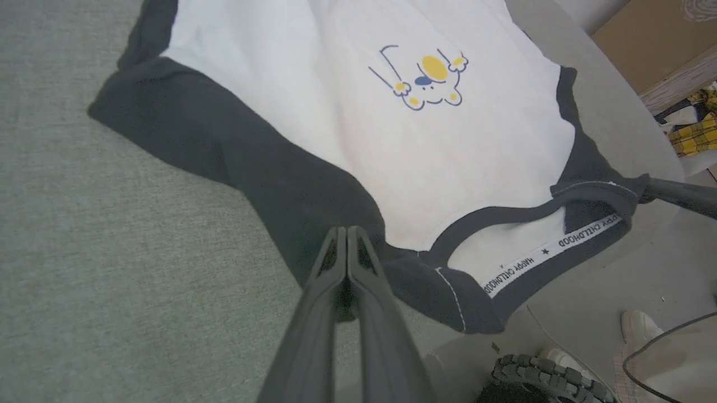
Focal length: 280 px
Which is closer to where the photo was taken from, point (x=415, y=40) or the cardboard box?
point (x=415, y=40)
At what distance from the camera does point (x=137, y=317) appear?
11.9 cm
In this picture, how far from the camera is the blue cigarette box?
This photo doesn't show any blue cigarette box.
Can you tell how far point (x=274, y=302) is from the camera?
14.1 cm
